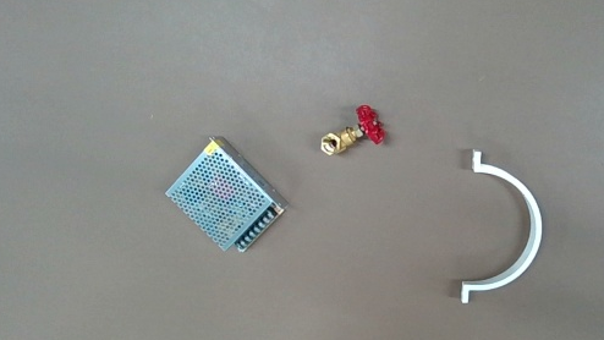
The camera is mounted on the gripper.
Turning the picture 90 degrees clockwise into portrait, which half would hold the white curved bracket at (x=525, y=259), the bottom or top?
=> bottom
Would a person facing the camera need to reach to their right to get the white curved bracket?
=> no
